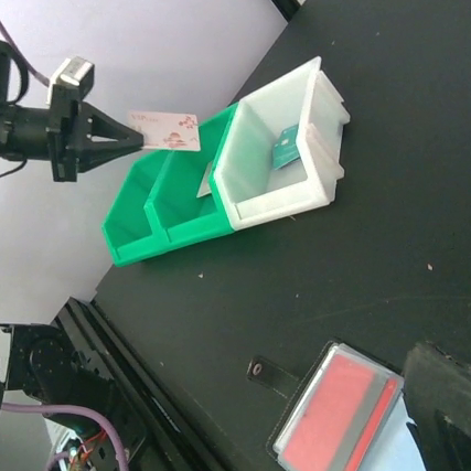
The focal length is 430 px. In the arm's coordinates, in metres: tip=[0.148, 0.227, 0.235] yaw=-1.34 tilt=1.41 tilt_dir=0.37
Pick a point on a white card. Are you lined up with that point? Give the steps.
White card: pixel (166, 130)
Where the gripper would land if lowered straight down: below the picture
Error right in the picture ≈ -0.130 m
Error up in the picture ≈ 0.409 m
Picture right, in the arm's axes = (cos(yaw), sin(yaw)) = (cos(-1.34), sin(-1.34)) = (0.229, -0.973)
Picture up, in the arm's axes = (-sin(yaw), cos(yaw)) = (0.973, 0.229)
Move = error right * picture right + error up * picture up = -0.130 * (0.229, -0.973) + 0.409 * (0.973, 0.229) = (0.368, 0.220) m
Goal = tip + move = (0.148, 0.227) + (0.368, 0.220) = (0.516, 0.447) m
Length of the move = sqrt(0.368^2 + 0.220^2) = 0.429 m
Lined up (within 0.02 m)? 0.429 >= 0.02, so no
